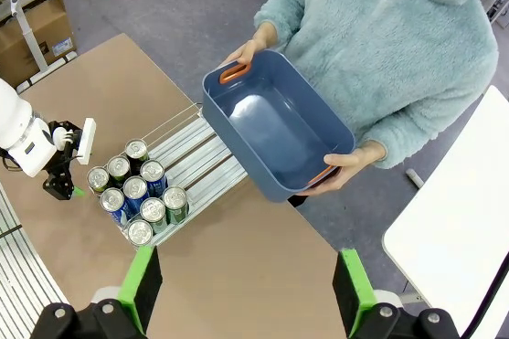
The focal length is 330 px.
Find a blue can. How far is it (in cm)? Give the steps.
Pixel: (135, 190)
Endpoints: (126, 198), (147, 190)
Apparent size = sqrt((147 - 126)^2 + (198 - 190)^2) = 22 px
True size: about 4.7 cm
Depth = focal length * true size / apparent size = 330 * 4.7 / 22 = 70.5 cm
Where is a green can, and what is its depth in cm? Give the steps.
Pixel: (175, 202)
Endpoints: (166, 207), (187, 202)
Apparent size = sqrt((187 - 166)^2 + (207 - 202)^2) = 22 px
True size: about 4.6 cm
Depth = focal length * true size / apparent size = 330 * 4.6 / 22 = 69.0 cm
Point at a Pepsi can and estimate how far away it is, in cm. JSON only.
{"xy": [112, 201], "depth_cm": 64.4}
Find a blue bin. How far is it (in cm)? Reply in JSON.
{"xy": [267, 114], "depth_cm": 70.7}
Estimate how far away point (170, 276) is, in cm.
73.2
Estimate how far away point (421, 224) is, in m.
0.896
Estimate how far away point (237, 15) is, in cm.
239.1
